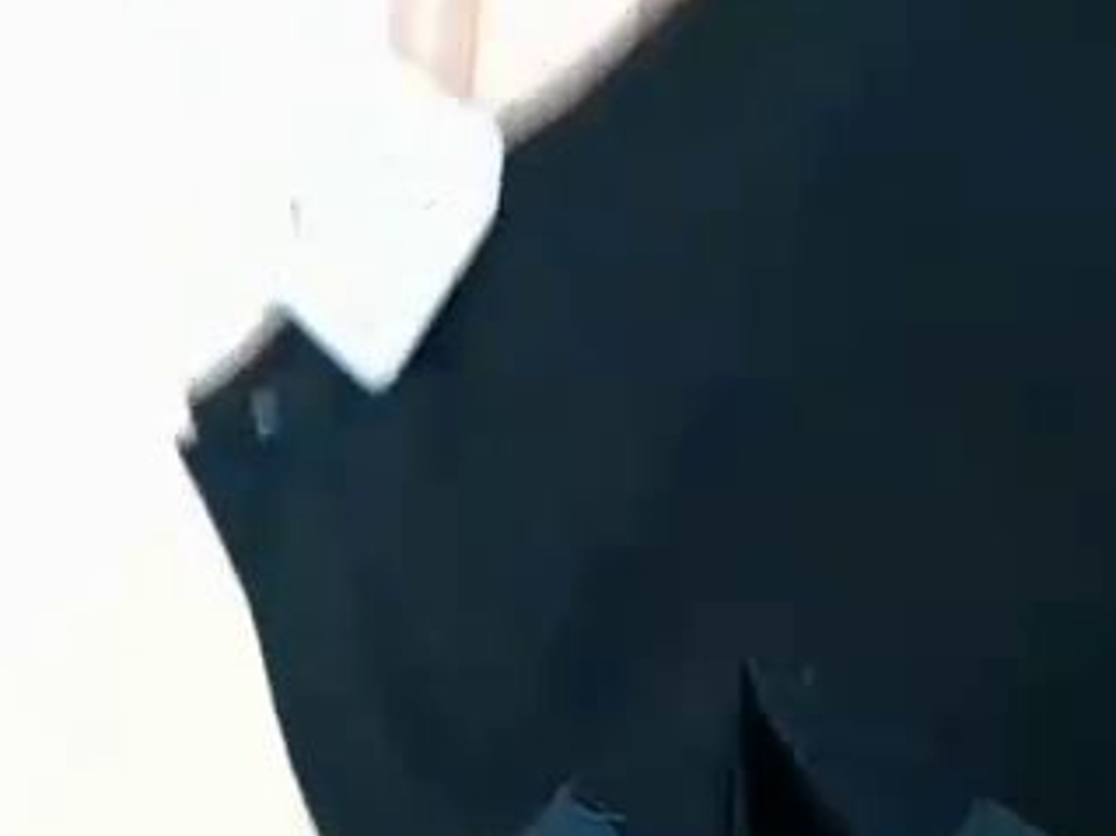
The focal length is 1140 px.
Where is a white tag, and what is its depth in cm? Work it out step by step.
Pixel: (397, 176)
Endpoints: (305, 330), (447, 97)
Size in pixels = √((447 - 305)² + (330 - 97)²) = 273 px
Actual size ≈ 4.2 cm
Distance from the camera = focal length · actual size / size in pixels = 1140 · 4.2 / 273 = 17.5 cm
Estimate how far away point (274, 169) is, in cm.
18.2
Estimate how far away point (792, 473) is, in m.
0.140
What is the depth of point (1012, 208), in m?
0.127
